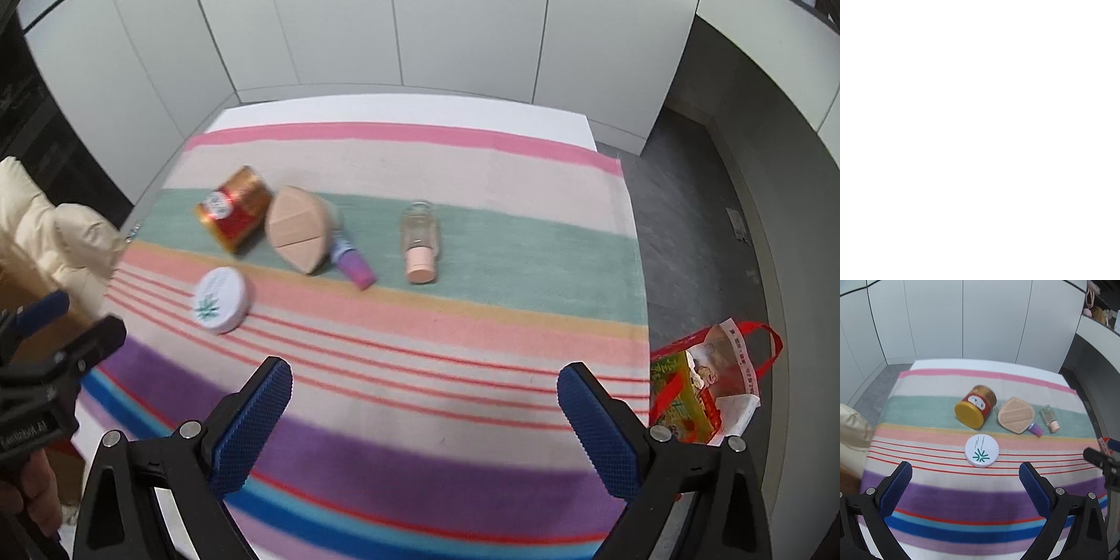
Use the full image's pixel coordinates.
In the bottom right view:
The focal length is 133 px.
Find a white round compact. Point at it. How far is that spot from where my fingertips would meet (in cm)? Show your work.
Where the fingertips would meet: at (965, 460), depth ≈ 13.1 cm
White round compact: at (982, 450), depth ≈ 20.8 cm
Ahead = object depth - fingertip depth = 20.8 - 13.1 = 7.7 cm
Right of the fingertips ≈ 2.7 cm
Down from the fingertips ≈ 0.6 cm
Straight-line distance = √(ahead² + right² + down²) = √(7.7² + 2.7² + 0.6²) = 8.2 cm
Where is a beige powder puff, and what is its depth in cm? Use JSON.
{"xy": [1016, 415], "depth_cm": 22.7}
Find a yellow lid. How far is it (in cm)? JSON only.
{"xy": [969, 415], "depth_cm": 22.2}
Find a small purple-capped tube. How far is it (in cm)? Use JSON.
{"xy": [1036, 429], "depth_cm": 23.6}
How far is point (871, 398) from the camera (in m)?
0.943
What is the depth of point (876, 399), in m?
0.930
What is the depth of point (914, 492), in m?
0.183
